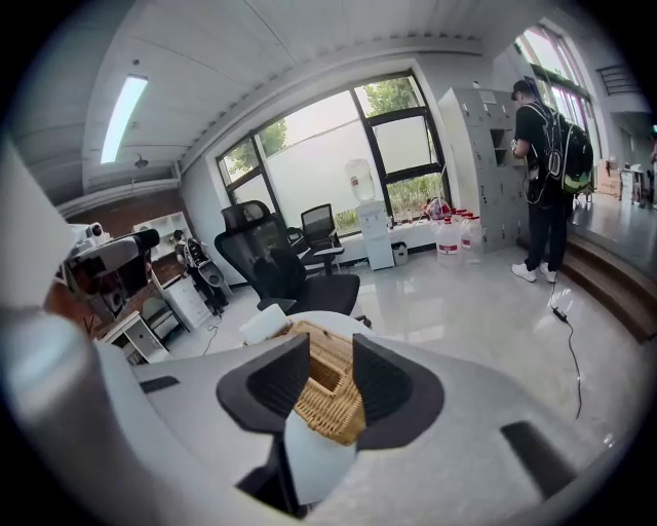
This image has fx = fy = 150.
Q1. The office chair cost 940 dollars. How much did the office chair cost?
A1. The office chair cost 940 dollars.

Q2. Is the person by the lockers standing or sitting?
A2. Standing

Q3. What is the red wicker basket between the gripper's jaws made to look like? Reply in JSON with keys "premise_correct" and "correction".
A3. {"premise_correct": false, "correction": "The wicker basket is tan, not red."}

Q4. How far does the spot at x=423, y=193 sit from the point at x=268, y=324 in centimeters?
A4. 256 cm.

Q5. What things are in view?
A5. Office chairs, water dispenser, lockers, windows, person, cable, basket

